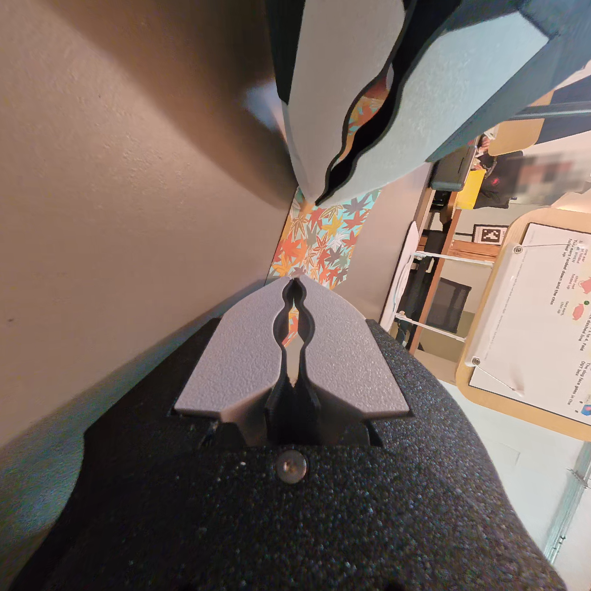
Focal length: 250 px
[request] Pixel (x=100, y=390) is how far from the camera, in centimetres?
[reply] The depth is 8 centimetres.
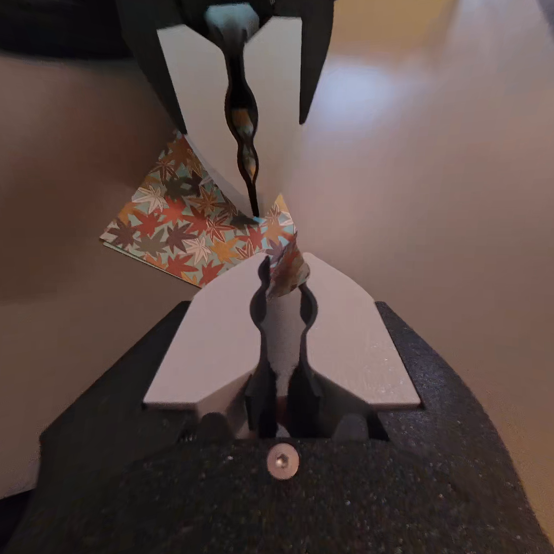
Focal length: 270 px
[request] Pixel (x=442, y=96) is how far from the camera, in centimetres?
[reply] The depth is 24 centimetres.
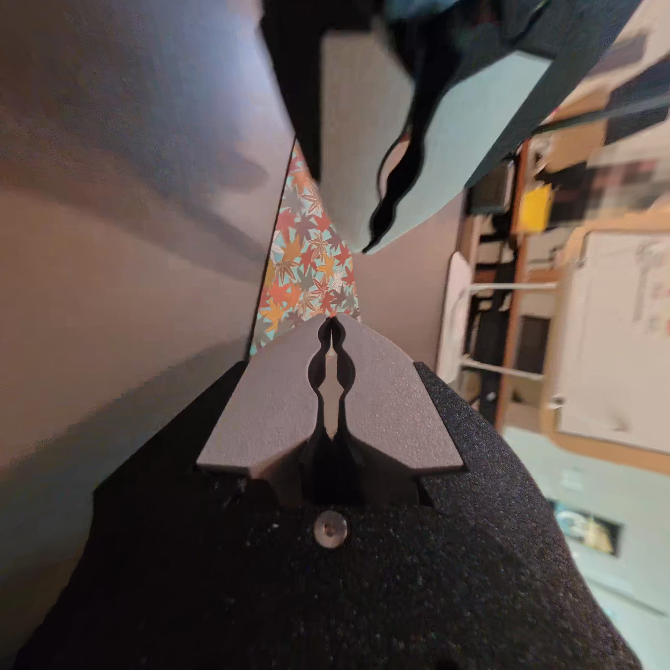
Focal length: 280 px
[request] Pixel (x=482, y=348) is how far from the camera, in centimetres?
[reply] The depth is 165 centimetres.
